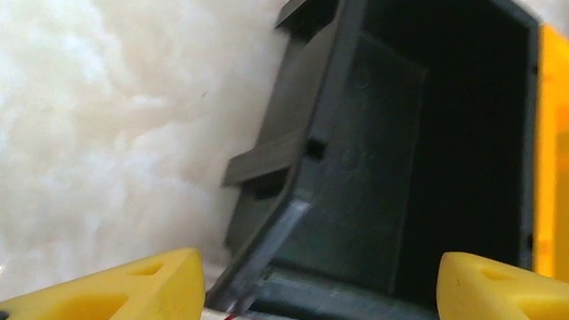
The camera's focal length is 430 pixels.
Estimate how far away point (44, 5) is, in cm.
17.8
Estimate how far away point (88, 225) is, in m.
0.168
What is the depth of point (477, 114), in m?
0.234
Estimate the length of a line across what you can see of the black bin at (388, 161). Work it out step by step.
Real span ≈ 13.0 cm
Opposite edges: (272, 95), (533, 154)
Apparent span = √((533 − 272)² + (154 − 95)²) = 268 px
